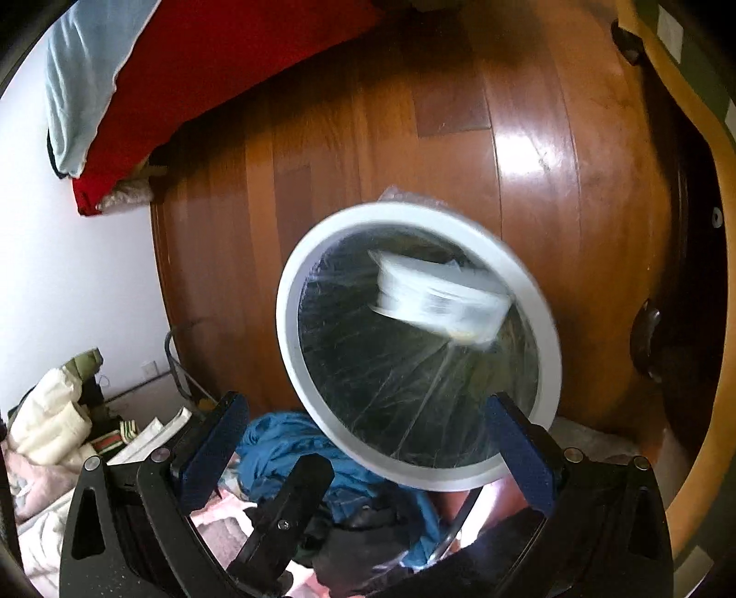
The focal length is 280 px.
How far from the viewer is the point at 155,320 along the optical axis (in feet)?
3.988

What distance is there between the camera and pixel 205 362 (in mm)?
1204

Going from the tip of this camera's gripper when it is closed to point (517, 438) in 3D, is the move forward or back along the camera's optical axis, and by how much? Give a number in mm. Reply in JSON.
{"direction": "back", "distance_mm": 48}

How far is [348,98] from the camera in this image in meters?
0.428

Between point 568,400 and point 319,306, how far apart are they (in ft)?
1.380

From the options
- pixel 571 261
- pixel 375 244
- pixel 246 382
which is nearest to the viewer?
pixel 375 244

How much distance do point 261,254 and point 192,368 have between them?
1.094 metres

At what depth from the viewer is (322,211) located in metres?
0.548

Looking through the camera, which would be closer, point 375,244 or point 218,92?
point 375,244

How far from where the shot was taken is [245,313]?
2.717 feet

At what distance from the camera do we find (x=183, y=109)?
0.430 metres

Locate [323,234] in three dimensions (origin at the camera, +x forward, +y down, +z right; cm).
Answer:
(20.8, -5.9, -3.2)

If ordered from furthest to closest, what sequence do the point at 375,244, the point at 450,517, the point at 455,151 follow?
the point at 450,517 → the point at 455,151 → the point at 375,244

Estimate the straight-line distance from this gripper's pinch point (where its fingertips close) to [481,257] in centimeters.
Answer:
9.4

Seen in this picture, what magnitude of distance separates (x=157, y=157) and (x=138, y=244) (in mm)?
457

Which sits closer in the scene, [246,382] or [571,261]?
[571,261]

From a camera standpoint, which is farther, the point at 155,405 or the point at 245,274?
the point at 155,405

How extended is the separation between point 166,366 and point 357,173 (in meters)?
1.468

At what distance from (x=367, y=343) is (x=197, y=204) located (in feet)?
2.979

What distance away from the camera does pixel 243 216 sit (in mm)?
706

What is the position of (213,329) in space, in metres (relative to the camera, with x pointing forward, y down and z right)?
(1.025, 0.066, -0.612)

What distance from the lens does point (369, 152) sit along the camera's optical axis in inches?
17.61

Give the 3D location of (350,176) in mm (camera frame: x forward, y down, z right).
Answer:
(486, -252, -29)

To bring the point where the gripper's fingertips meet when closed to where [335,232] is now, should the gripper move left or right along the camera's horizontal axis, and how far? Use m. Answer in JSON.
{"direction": "left", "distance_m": 0.024}

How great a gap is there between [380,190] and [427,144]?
11.8 centimetres

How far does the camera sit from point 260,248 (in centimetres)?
69.7

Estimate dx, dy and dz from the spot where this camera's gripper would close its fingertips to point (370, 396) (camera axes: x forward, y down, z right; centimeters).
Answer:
(19.2, 6.1, 0.4)
